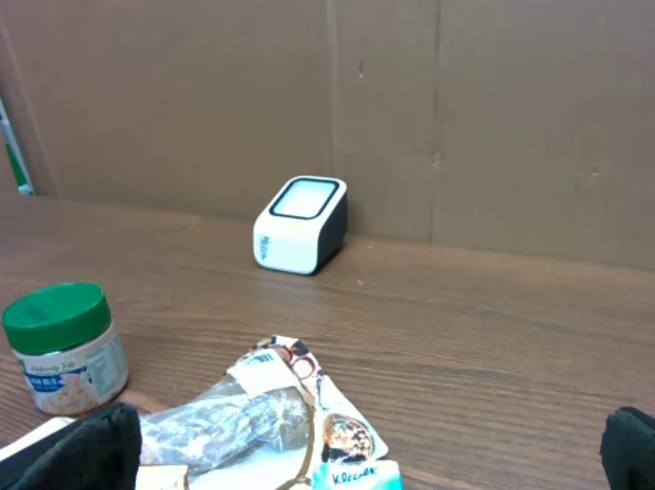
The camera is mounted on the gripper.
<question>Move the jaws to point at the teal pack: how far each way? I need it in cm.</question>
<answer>left by 1.6cm; down by 15.9cm</answer>
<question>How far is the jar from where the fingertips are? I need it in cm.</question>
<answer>32.4cm</answer>
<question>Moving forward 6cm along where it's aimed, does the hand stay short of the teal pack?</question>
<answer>yes</answer>
